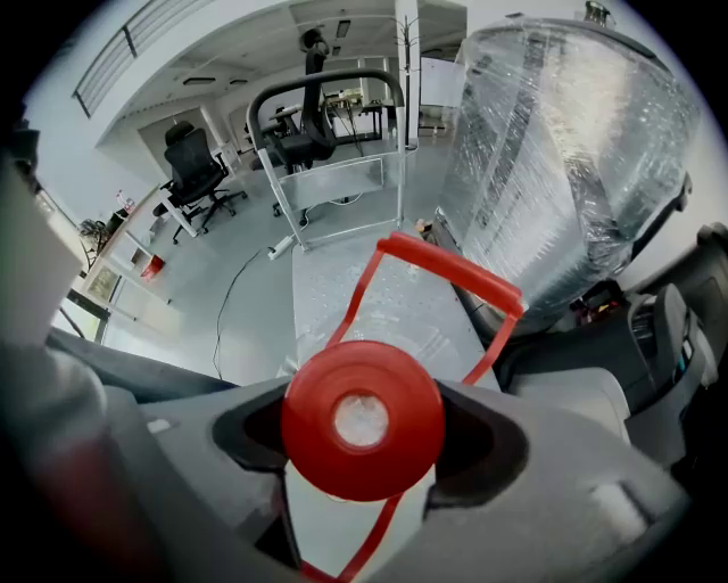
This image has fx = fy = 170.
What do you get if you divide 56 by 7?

56 divided by 7 is 8.

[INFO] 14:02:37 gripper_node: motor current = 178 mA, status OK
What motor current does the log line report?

The log line reports a motor current of 178 mA.

Which is further off, the spot at <304, 226> or the spot at <304, 303>? Answer in JSON.

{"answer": "spot at <304, 226>"}

Estimate the camera's range to the spot at <215, 362>. Report lengths in centimetres. Answer in JSON.

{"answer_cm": 74.0}

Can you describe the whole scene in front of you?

A round red object with a pale centre and a red handle is close to the camera, between the grey and black parts of the gripper. Beyond it is a flat platform cart with an upright handle, and a bulky object wrapped in clear film stands on the right. Black office chairs and tables are spread over a grey floor in a bright room with white walls.

Give me the depth of the cart @ <329, 289>. Report lengths in centimetres. Answer in JSON.

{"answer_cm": 66.2}

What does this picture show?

It shows a fisheye view of a round red object with a red handle held in front of a flat platform cart, in a bright workspace with office chairs and a large object wrapped in clear plastic film.

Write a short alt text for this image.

A round red object with a red handle seen close up by a gripper camera in a bright office workspace.

